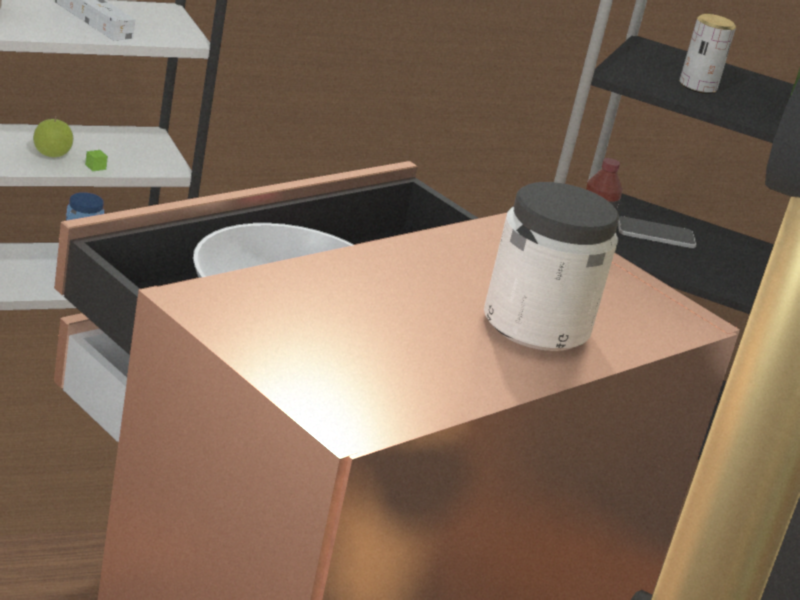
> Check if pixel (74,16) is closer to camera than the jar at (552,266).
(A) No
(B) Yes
A
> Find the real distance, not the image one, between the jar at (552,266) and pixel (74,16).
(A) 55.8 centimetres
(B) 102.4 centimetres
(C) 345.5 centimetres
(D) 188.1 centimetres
D
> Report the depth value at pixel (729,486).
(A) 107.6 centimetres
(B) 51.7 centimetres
A
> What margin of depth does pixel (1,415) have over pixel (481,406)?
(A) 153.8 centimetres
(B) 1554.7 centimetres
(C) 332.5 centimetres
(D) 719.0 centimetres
A
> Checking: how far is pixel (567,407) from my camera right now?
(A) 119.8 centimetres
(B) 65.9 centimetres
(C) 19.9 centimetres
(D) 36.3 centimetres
A
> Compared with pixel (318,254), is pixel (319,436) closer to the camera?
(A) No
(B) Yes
B
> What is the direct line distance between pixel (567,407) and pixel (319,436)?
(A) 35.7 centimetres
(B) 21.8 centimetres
B
